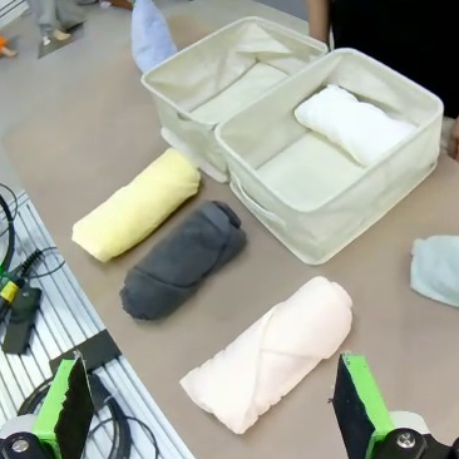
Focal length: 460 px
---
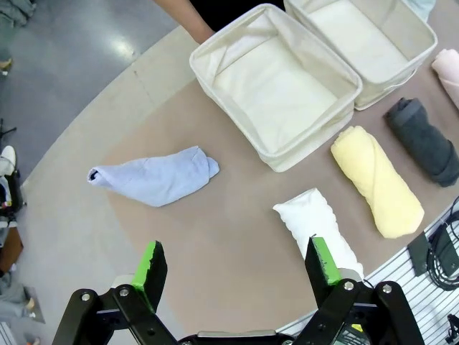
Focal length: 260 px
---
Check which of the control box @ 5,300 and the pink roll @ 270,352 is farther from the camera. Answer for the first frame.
the control box

